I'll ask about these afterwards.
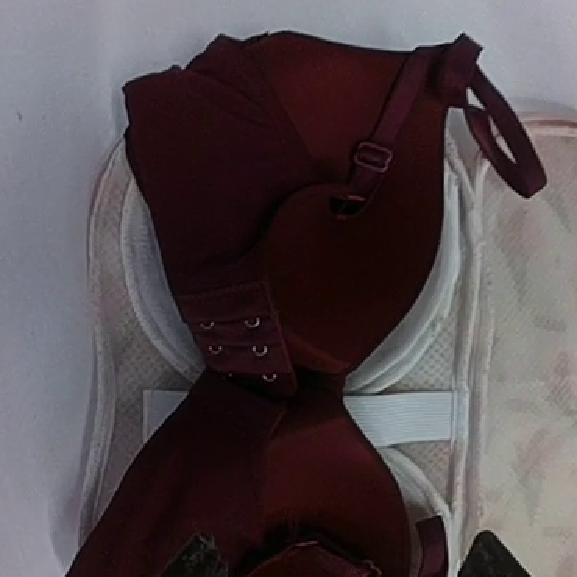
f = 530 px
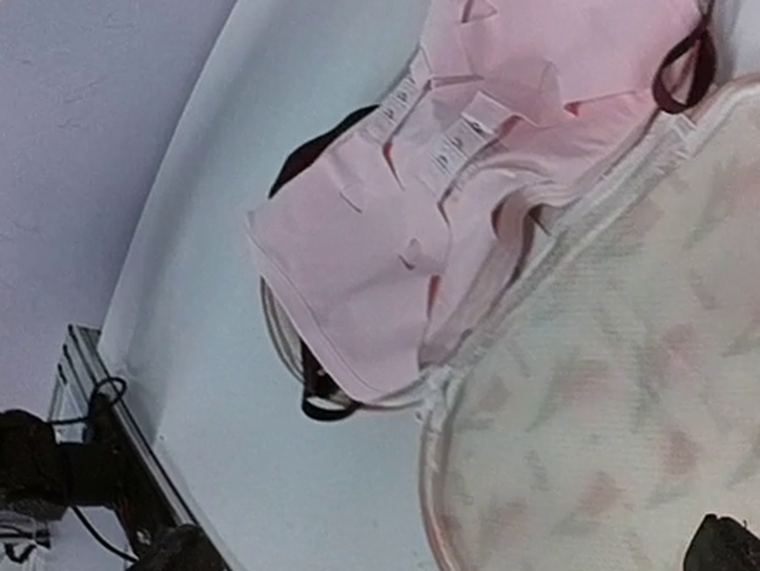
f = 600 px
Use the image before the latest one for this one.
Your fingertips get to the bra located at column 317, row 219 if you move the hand one centimetre to the left, two centimetres up and fifteen centimetres forward.
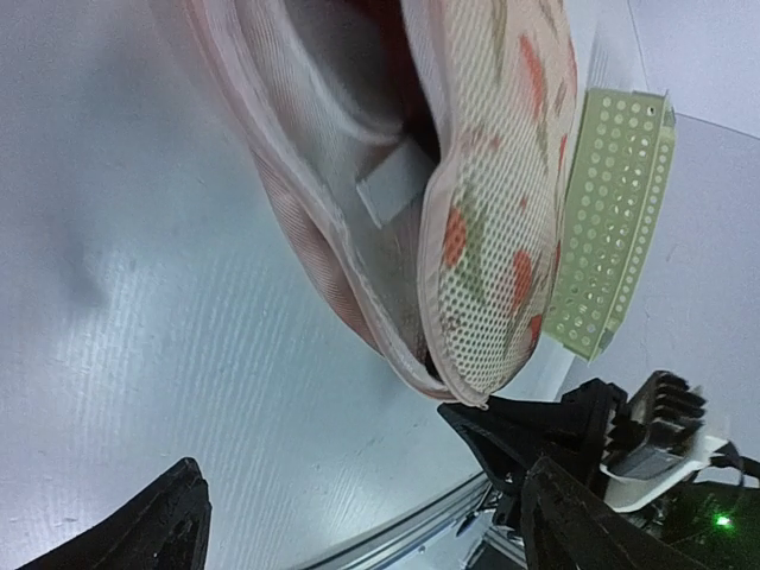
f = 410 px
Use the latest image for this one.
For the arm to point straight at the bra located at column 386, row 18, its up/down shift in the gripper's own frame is twelve centimetres up.
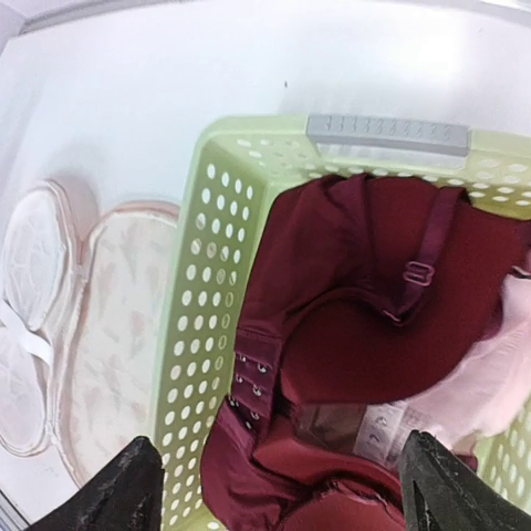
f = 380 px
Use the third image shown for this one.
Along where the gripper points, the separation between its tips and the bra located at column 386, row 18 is twelve centimetres.
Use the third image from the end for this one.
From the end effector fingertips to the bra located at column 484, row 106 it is twenty centimetres.
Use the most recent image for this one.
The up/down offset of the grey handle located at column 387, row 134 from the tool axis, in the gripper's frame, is seven centimetres up.
